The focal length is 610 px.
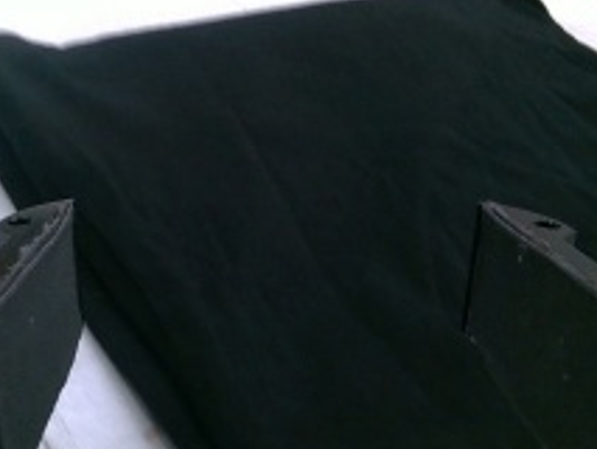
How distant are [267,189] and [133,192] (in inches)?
2.09

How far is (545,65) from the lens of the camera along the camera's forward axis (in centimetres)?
39.6

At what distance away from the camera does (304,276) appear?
0.671 feet

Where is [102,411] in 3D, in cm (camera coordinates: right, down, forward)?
(-5.0, 4.8, 15.1)

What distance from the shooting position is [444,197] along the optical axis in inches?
10.37

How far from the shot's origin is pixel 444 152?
28.6 cm

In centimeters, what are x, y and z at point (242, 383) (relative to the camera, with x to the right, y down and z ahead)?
(-1.6, 4.4, 16.8)

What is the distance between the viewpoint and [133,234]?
184 millimetres

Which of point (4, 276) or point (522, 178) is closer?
point (4, 276)

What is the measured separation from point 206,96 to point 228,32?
6.1cm

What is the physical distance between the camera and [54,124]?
0.652 feet

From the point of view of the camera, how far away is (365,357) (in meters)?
0.191

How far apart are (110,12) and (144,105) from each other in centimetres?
8.6

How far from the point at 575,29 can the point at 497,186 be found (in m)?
0.270

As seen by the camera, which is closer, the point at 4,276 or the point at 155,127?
the point at 4,276

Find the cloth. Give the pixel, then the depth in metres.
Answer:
(348, 130), 0.270 metres

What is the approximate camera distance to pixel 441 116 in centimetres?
30.8
